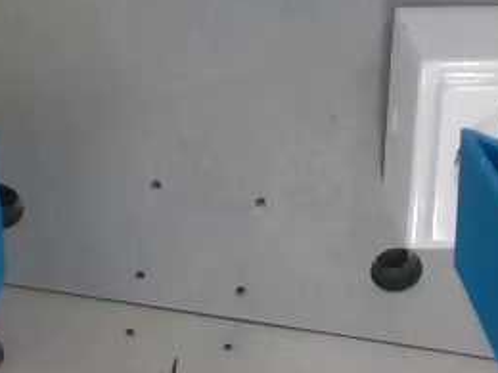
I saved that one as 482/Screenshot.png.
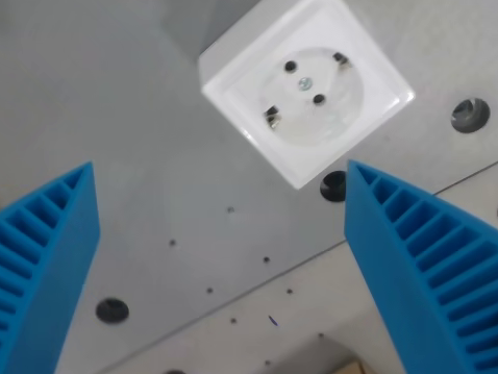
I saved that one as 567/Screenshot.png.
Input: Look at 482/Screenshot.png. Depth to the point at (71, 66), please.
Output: 14.6 inches
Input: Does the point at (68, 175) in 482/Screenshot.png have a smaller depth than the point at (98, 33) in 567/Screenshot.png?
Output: no
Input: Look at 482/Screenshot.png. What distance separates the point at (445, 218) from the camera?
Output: 13.5 inches
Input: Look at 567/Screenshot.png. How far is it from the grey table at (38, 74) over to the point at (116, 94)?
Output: 1.4 inches
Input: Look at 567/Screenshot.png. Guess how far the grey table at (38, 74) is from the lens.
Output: 11.1 inches
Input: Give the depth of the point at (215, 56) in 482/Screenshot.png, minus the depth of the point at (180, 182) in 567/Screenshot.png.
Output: 2.2 inches
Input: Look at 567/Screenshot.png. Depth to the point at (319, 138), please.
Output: 10.0 inches
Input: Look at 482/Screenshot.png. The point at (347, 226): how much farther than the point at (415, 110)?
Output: 2.6 inches
